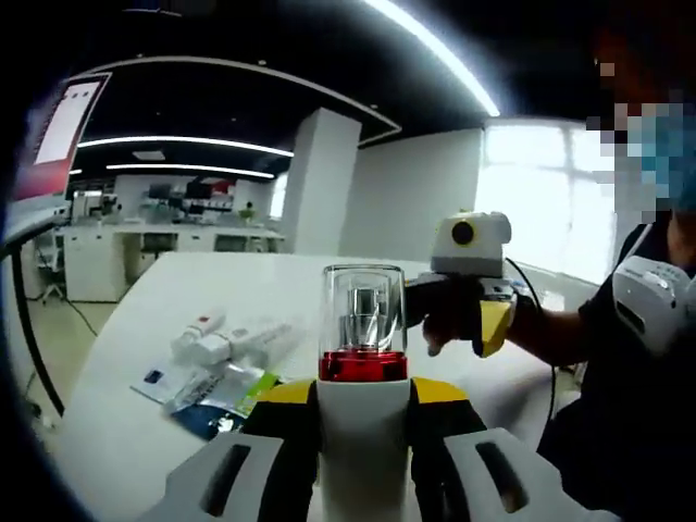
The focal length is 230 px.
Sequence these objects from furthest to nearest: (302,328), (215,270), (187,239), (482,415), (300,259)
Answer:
(187,239) > (300,259) > (215,270) > (302,328) > (482,415)

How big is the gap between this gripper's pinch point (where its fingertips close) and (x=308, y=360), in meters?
0.18

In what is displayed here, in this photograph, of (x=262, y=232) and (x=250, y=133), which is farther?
(x=250, y=133)

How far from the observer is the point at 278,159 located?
187.17 inches

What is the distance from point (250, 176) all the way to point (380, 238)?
3486 mm

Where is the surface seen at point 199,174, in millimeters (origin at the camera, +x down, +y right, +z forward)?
(-2305, -3685, 4014)

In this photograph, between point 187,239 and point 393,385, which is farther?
point 187,239

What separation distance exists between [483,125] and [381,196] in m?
2.00

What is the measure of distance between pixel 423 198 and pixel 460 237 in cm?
306.8

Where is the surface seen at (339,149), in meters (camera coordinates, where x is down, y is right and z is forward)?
(-1.726, -0.267, 2.853)

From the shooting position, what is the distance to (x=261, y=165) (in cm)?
479.2

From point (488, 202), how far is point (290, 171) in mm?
2747

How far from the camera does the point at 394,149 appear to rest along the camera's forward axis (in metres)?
3.41

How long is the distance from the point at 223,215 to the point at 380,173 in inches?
130.63

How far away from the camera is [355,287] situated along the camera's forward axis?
0.09m

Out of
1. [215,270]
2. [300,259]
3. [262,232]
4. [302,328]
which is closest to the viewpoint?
[302,328]

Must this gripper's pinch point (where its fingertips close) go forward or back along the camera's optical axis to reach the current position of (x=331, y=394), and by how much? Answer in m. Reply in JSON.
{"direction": "back", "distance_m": 0.042}

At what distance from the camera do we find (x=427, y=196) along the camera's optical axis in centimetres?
294.8

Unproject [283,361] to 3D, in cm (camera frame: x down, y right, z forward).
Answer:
(11.2, -9.7, 27.0)

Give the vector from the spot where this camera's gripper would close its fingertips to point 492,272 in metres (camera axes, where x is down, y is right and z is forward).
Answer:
(-0.052, 0.135, 0.079)

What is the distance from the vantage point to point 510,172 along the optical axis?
2.09m

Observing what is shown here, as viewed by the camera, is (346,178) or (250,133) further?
(250,133)

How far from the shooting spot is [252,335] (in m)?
0.27

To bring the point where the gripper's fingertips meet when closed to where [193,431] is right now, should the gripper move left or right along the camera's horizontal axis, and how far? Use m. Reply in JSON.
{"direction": "left", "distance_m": 0.139}

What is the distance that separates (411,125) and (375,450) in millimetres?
3828

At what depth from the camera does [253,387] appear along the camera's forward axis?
0.20 meters

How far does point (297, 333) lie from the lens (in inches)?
12.74
